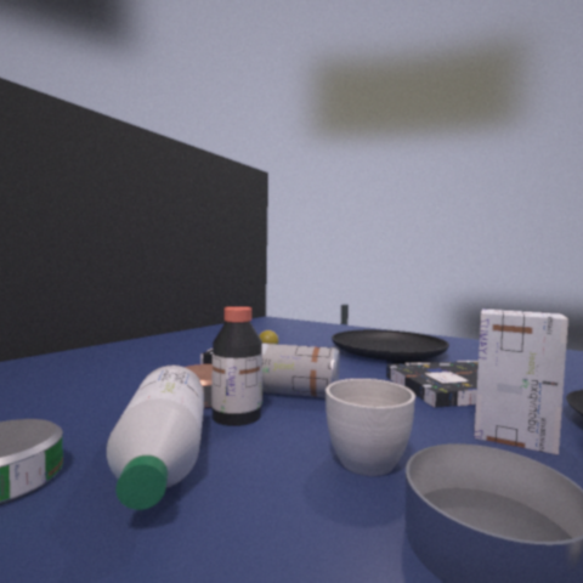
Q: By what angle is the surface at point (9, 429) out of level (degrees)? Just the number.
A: 0
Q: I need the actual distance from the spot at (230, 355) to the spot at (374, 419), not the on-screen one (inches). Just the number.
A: 7.0
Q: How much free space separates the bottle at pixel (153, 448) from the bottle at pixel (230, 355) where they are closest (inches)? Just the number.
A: 0.5
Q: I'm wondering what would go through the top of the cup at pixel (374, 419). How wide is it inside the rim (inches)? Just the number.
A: 2.9
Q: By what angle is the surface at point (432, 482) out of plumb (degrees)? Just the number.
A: 3
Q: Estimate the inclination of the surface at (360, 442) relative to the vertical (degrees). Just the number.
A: 10
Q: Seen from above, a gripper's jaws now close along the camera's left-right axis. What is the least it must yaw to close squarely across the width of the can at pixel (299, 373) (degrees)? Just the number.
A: 78
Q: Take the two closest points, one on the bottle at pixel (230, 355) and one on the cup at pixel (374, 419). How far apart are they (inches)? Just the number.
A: 4.0
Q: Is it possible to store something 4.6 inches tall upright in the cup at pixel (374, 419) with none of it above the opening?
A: No
